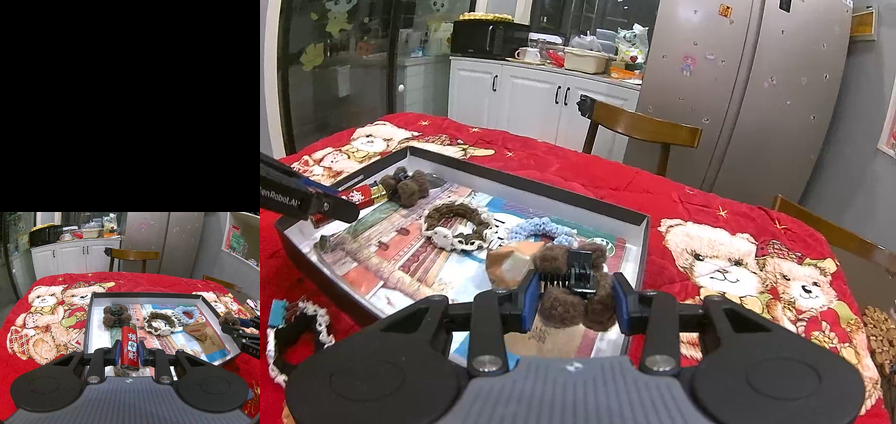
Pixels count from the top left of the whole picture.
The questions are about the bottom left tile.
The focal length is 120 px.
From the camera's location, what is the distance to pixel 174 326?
0.244m

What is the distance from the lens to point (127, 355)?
133 millimetres

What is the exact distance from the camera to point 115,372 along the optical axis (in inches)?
6.53

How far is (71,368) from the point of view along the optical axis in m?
0.066

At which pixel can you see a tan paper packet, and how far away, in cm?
[203,337], 22.5 cm

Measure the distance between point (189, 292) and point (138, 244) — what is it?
981 millimetres

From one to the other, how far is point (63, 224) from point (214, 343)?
7.751 feet

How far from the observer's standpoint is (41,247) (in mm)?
1163

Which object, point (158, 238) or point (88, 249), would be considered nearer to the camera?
point (158, 238)

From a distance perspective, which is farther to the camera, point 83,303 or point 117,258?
point 117,258

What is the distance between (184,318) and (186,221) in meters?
1.360

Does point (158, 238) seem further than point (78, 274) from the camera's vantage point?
Yes

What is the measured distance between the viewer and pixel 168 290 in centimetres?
39.3

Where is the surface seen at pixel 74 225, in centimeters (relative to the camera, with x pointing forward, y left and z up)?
(146.9, 92.9, 147.9)

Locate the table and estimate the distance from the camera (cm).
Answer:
[48,285], 35.8 cm

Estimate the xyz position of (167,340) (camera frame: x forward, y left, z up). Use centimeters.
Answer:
(23.0, -7.5, -5.0)

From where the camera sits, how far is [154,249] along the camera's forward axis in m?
1.182

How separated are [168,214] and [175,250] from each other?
44.3 centimetres

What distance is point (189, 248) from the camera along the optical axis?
46.75 inches
